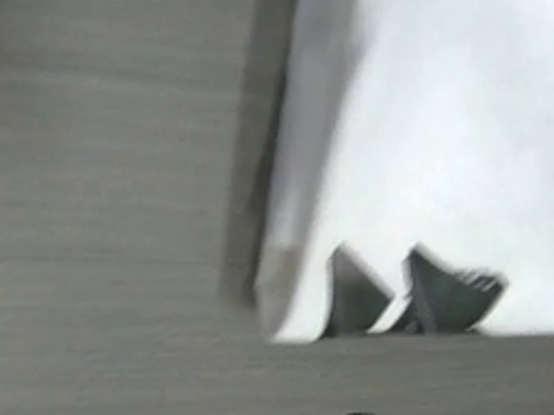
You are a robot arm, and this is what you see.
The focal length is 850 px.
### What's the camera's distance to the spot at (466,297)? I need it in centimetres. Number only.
33.3

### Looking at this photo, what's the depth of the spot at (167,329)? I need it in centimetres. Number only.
31.9

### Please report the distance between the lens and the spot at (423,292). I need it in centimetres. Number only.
32.3

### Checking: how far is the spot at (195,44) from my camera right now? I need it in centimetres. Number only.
29.0

